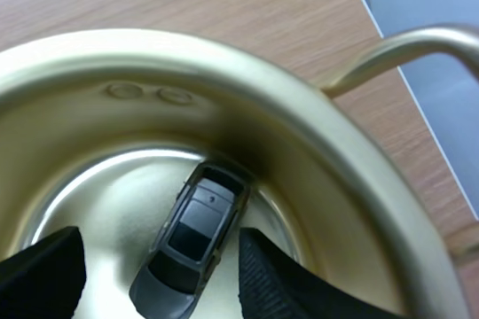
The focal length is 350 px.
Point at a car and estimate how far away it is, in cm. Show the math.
Pixel: (167, 287)
Endpoints: (161, 228), (220, 259)
Size in the image = √((220 − 161)² + (259 − 228)²) = 67 px
True size ≈ 2.3 cm
Distance from the camera = focal length × true size ÷ size in the image = 350 × 2.3 ÷ 67 = 12.0 cm
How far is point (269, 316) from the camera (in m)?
0.084
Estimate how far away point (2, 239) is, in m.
0.127
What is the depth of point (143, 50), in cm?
8.3
